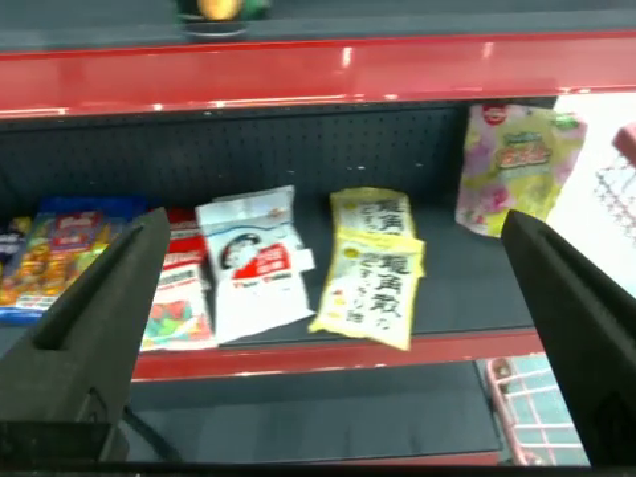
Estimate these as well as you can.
A robot computes the horizontal offset from the white packet at <263, 296> to the yellow packet at <376, 260> in image pixels, with x increasing rightward. Is that offset positive or negative? Return JSON. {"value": "positive"}
If you scanned the image starting at its left edge, which would you reach last, the yellow packet at <376, 260> or the white packet at <263, 296>? Return JSON. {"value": "the yellow packet"}
